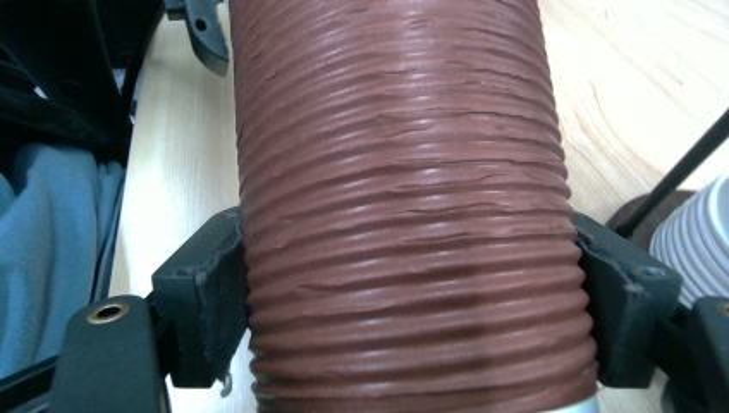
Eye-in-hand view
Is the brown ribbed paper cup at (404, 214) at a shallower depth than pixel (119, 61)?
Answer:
yes
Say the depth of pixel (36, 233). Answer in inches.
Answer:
7.6
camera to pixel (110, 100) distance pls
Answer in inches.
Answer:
12.5
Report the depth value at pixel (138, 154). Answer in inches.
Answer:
10.8
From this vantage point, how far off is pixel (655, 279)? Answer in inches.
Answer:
2.5
